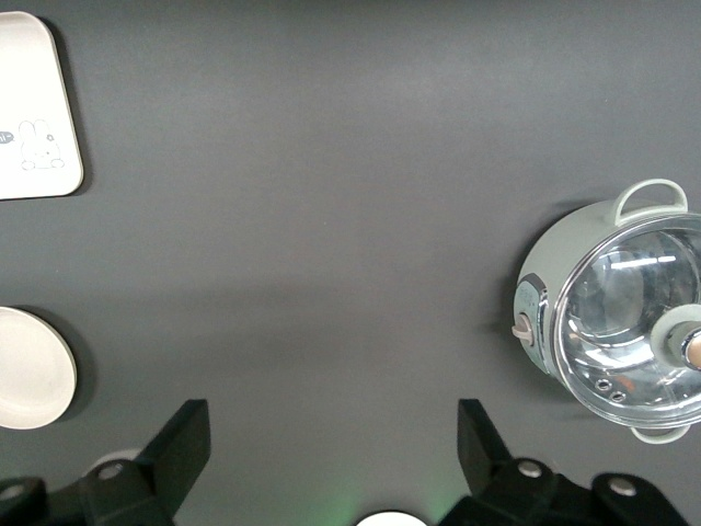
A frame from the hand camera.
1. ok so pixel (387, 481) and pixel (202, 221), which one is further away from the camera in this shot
pixel (387, 481)
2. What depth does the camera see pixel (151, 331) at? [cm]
62
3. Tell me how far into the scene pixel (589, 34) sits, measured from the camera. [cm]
50
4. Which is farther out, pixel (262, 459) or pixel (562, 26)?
pixel (262, 459)
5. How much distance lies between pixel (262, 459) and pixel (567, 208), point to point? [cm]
59
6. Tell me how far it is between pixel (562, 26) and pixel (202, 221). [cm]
52
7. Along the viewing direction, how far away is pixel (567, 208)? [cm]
55
